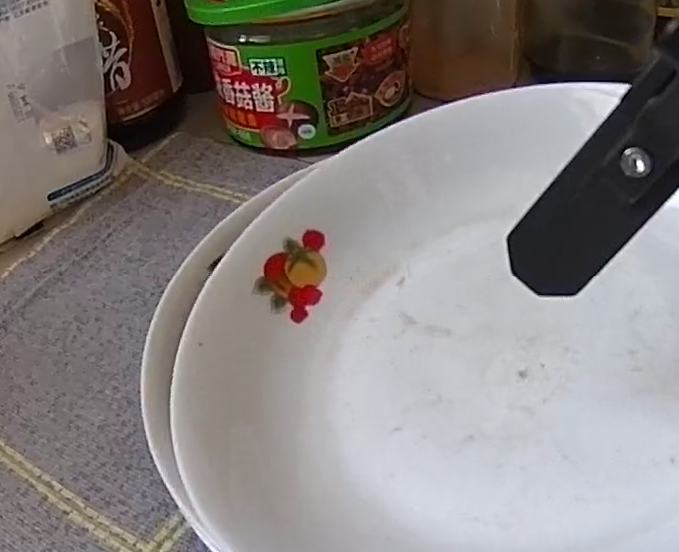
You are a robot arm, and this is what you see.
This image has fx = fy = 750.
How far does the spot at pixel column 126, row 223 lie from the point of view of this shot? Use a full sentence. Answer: From where the picture was taken, the spot at pixel column 126, row 223 is about 32 cm away.
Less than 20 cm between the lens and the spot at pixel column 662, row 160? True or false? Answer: true
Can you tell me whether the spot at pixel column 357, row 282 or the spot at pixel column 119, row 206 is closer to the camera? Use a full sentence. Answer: Between the spot at pixel column 119, row 206 and the spot at pixel column 357, row 282, the nearer to the camera turns out to be the spot at pixel column 357, row 282.
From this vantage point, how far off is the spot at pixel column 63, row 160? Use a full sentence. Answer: The distance from the camera to the spot at pixel column 63, row 160 comes out to 32 cm.
